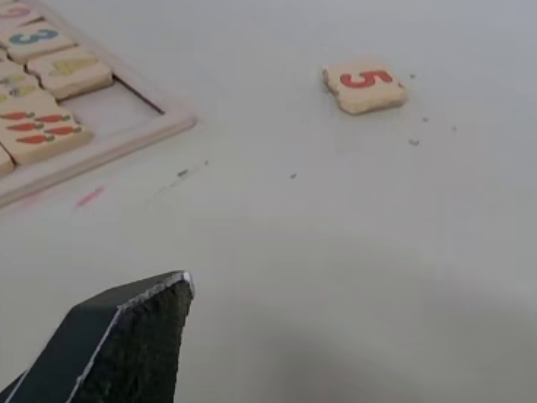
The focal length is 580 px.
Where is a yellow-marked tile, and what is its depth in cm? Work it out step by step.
Pixel: (365, 85)
Edge pixels: (331, 92), (399, 81)
Size in pixels = √((399 - 331)² + (92 - 81)²) = 69 px
True size ≈ 2.8 cm
Distance from the camera = focal length × true size / size in pixels = 580 × 2.8 / 69 = 23.5 cm
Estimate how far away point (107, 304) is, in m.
0.08
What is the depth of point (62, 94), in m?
0.23
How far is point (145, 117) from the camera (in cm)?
22.5
